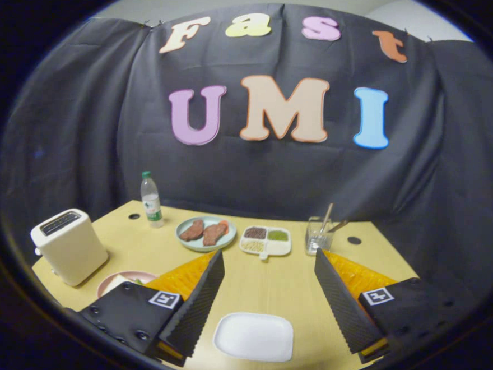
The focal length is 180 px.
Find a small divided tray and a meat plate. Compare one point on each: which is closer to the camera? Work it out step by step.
Small divided tray: pixel (263, 241), depth: about 54.3 cm
Meat plate: pixel (211, 221), depth: about 65.2 cm
Compare the depths: 54.3 < 65.2
Closer: small divided tray
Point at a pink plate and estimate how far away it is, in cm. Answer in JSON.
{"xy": [146, 277], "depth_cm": 30.5}
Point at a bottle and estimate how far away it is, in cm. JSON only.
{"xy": [148, 188], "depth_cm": 53.5}
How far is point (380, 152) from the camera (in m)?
0.611
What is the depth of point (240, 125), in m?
0.649
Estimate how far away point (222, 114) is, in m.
0.642
